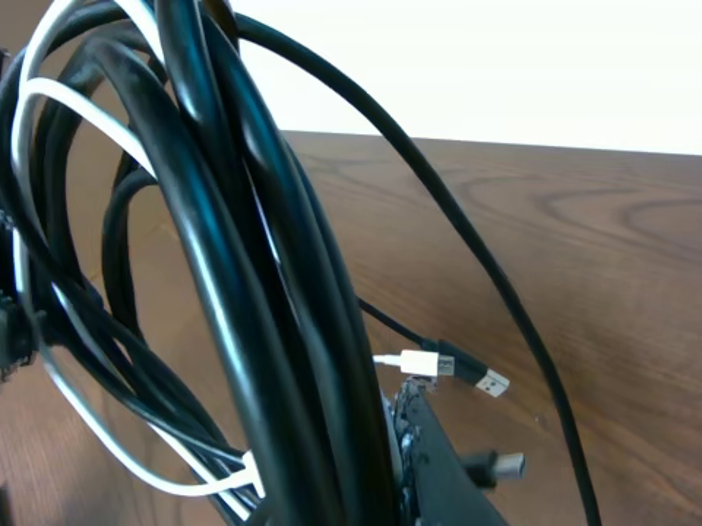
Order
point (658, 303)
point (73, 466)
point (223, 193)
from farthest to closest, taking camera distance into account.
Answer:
point (73, 466) → point (658, 303) → point (223, 193)

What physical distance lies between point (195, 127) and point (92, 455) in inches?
24.13

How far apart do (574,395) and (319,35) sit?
2.146 ft

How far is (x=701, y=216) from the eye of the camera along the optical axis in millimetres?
423

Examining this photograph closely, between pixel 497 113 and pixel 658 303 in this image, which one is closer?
pixel 658 303

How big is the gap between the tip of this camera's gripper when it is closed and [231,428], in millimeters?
437

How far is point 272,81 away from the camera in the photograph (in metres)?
0.97

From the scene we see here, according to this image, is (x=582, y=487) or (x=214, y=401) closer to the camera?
(x=582, y=487)

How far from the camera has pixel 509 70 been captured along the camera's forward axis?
56.3 cm

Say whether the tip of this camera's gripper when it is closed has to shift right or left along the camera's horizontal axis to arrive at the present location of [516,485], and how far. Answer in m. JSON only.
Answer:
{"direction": "right", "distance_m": 0.116}

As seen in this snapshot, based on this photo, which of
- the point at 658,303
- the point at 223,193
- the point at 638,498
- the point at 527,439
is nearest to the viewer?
the point at 223,193

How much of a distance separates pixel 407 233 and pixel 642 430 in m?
0.34

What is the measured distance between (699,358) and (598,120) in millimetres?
301

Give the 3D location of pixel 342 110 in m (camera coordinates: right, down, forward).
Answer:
(-0.014, -0.279, 0.866)

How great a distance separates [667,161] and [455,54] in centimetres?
28.1

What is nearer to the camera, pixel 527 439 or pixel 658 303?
pixel 527 439

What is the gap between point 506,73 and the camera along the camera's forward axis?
57.0 cm

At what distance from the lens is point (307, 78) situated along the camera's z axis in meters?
0.87

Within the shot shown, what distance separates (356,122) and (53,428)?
66.2 centimetres

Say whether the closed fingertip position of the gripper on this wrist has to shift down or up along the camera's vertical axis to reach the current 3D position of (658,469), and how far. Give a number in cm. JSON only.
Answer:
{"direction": "down", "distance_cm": 10.0}

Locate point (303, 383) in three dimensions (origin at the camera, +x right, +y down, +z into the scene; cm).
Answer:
(-0.6, 1.6, 6.3)

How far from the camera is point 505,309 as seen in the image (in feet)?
1.47

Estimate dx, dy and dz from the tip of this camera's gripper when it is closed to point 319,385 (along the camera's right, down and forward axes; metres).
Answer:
(-0.007, -0.017, -0.029)

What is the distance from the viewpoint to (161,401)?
0.14m

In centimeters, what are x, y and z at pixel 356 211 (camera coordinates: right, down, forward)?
(0.8, -7.6, 69.2)

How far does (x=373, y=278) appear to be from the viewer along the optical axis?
56.5 cm

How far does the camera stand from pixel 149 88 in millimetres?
66
